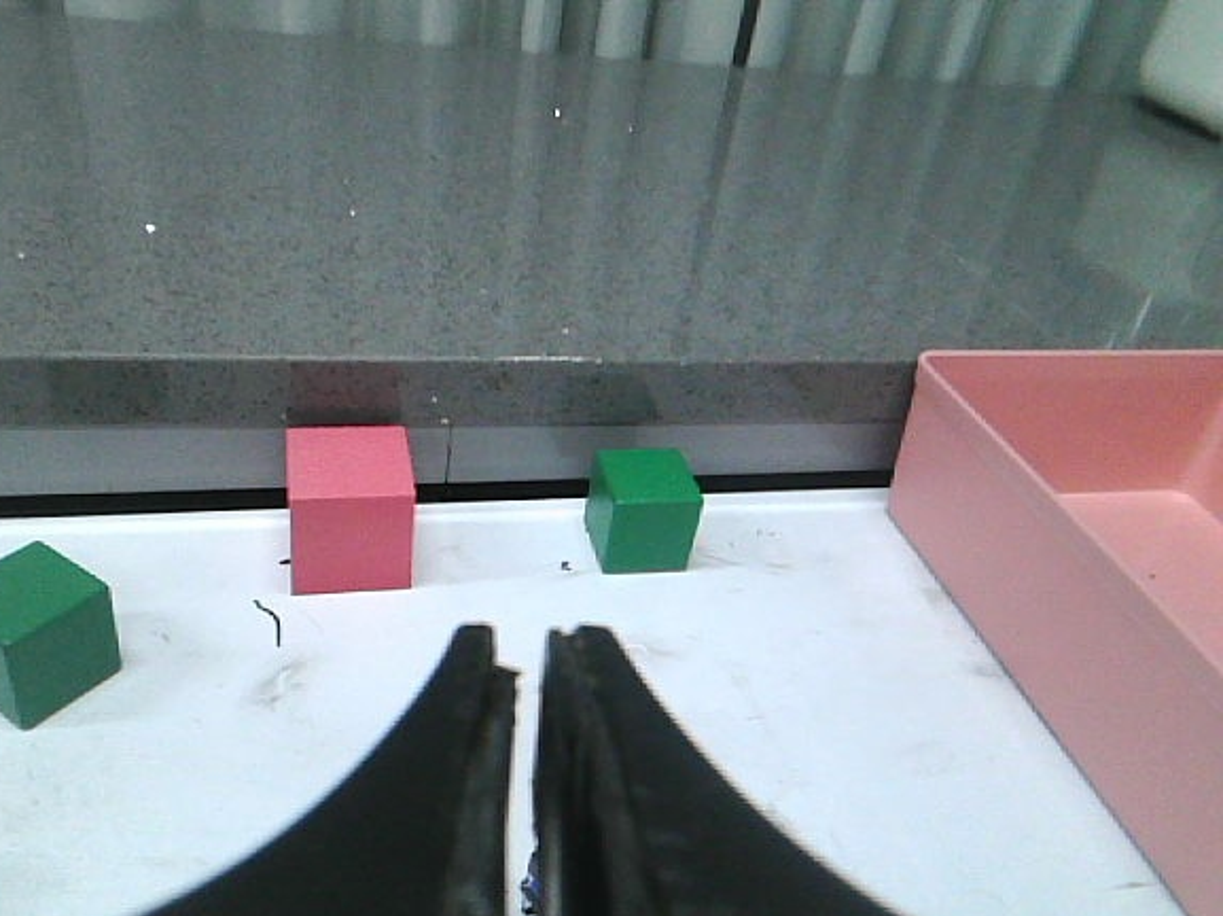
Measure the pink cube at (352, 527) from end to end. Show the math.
True span ≈ 8.3 cm
Opposite edges: (347, 427), (356, 590)
Apparent span = √((356 − 347)² + (590 − 427)²) = 163 px
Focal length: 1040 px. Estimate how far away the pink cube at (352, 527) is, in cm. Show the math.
Distance = focal length × true span ÷ apparent span = 1040 × 8.3 ÷ 163 = 53.0 cm
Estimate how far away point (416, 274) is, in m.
0.62
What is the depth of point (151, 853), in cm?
39.5
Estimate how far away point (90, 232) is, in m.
0.61
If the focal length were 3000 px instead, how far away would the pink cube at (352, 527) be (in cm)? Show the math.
Distance = focal length × true span ÷ apparent span = 3000 × 8.3 ÷ 163 = 152.8 cm
